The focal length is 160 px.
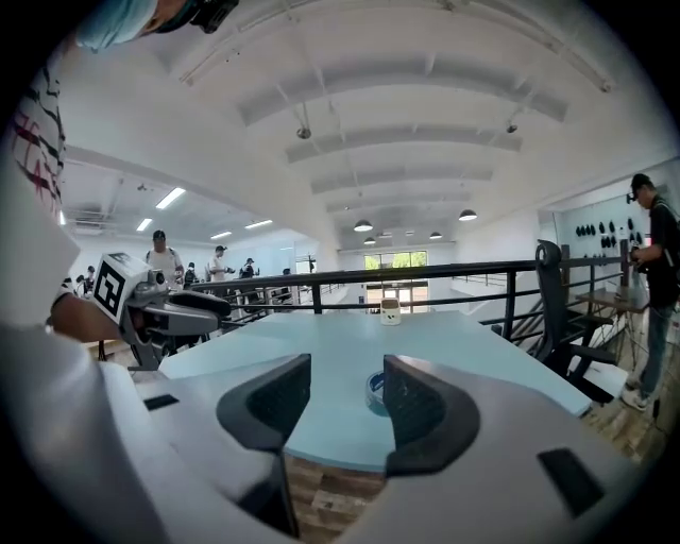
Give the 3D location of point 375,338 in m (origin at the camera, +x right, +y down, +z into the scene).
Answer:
(0.141, 0.262, 0.626)

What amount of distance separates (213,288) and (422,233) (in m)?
7.828

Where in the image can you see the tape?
(374, 392)

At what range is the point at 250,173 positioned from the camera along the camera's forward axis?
2.547 m

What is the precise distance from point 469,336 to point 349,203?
239.55 inches

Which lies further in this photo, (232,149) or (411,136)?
(411,136)

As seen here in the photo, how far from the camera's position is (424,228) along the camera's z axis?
22.479ft

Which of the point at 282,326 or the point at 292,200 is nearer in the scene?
the point at 282,326

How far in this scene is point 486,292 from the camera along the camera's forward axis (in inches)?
186.81

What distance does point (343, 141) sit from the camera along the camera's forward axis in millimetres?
3033

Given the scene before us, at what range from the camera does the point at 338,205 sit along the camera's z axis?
5992 millimetres

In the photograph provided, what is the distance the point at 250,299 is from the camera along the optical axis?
9.153 feet

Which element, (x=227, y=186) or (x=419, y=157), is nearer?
(x=227, y=186)

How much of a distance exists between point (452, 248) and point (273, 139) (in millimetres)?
8101

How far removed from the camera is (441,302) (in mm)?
956

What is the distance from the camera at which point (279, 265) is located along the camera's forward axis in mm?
6119

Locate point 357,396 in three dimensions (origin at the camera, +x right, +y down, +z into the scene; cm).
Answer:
(3.8, 28.1, 31.6)

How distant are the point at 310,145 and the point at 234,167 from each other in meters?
1.904
